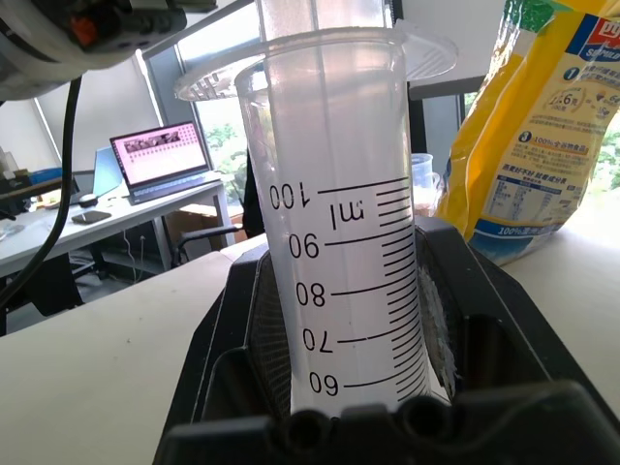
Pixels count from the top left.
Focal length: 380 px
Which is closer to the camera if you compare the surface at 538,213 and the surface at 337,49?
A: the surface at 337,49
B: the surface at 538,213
A
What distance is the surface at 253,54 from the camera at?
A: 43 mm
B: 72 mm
B
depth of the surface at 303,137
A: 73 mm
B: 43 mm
A
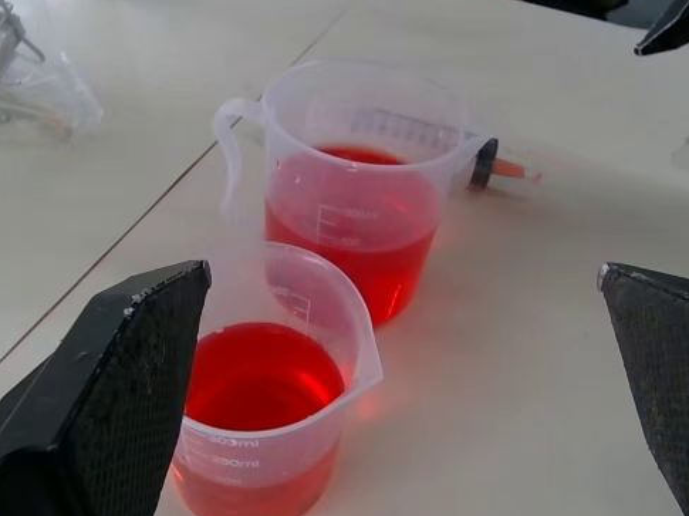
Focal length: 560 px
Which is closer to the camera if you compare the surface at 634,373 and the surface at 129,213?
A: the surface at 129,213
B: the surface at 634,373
B
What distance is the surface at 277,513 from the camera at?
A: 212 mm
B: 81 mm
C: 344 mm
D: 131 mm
A
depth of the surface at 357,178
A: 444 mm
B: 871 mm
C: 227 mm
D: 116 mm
C
